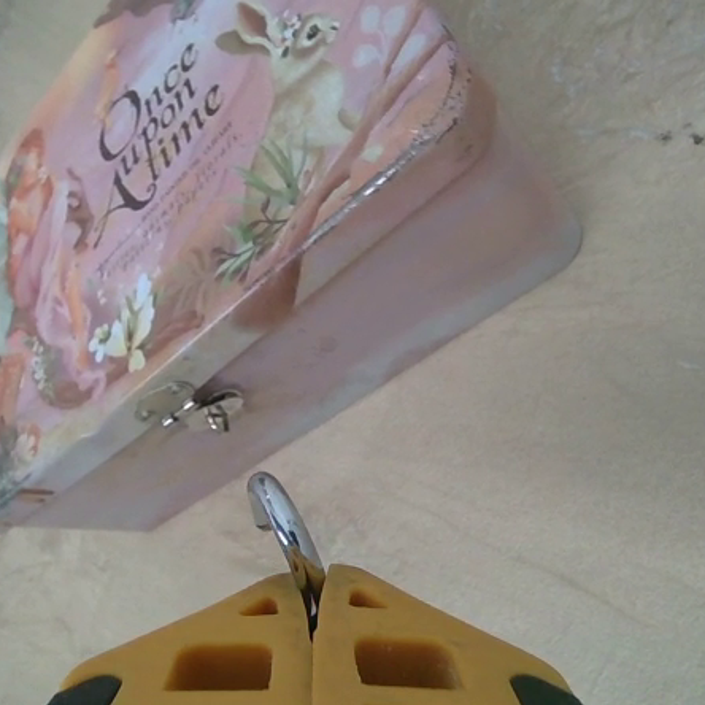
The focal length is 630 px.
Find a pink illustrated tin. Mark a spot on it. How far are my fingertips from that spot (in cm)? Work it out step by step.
Where the fingertips would meet: at (316, 602), depth ≈ 9.4 cm
Pink illustrated tin: at (175, 208), depth ≈ 19.5 cm
Ahead = object depth - fingertip depth = 19.5 - 9.4 = 10.1 cm
Right of the fingertips ≈ -4.3 cm
Down from the fingertips ≈ -8.7 cm
Total distance = √(ahead² + right² + down²) = √(10.1² + (-4.3)² + (-8.7)²) = 14.0 cm
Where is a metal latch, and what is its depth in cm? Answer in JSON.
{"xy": [189, 407], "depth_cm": 19.5}
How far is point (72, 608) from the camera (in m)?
0.330
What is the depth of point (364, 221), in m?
0.150
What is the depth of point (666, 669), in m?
0.159
